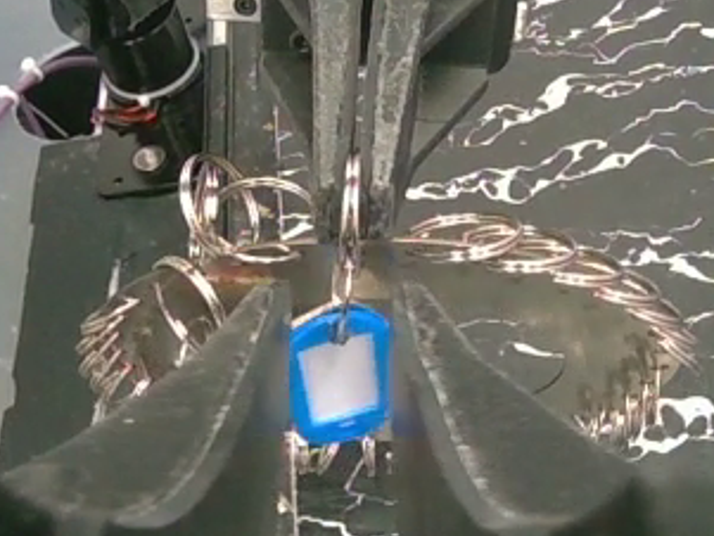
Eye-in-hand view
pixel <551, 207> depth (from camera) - 52 centimeters
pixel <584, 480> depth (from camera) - 8 centimeters
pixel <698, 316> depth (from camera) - 47 centimeters
